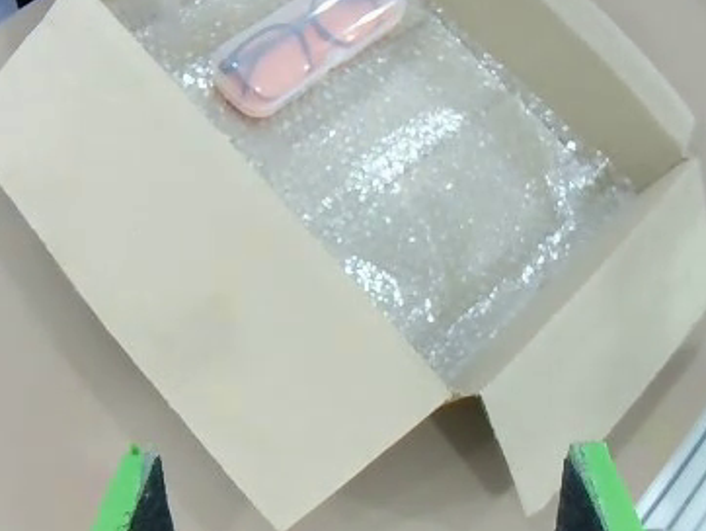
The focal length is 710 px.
Depth estimate for the spot at (x=599, y=129), please.
(a) 51.4 cm
(b) 85.0 cm
(c) 31.1 cm
(d) 140.5 cm

a

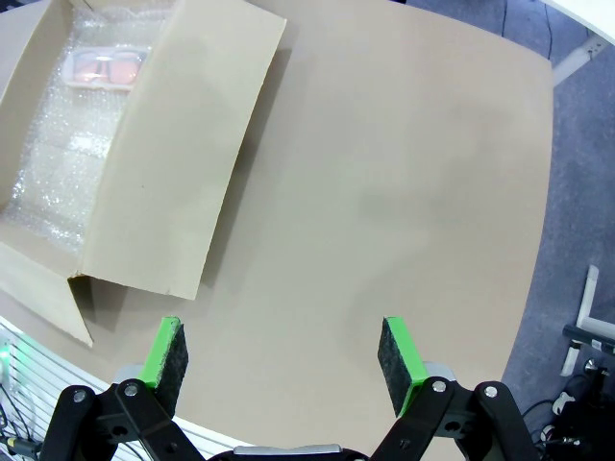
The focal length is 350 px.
Depth estimate for the spot at (x=386, y=45), please.
(a) 12.3 cm
(b) 7.0 cm
(c) 21.6 cm
(d) 37.9 cm

d

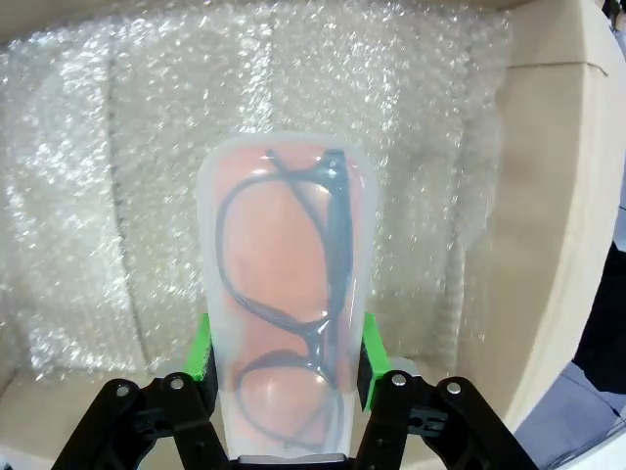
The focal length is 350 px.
Depth estimate for the spot at (x=320, y=157), please.
(a) 1.4 cm
(b) 11.0 cm
(c) 5.6 cm
(d) 2.8 cm

b

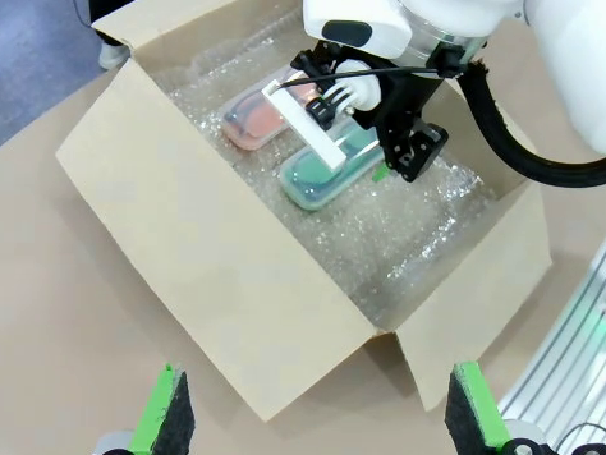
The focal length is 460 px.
Depth estimate for the spot at (x=247, y=276), please.
(a) 14.8 cm
(b) 23.8 cm
(c) 61.2 cm
(d) 38.1 cm

d

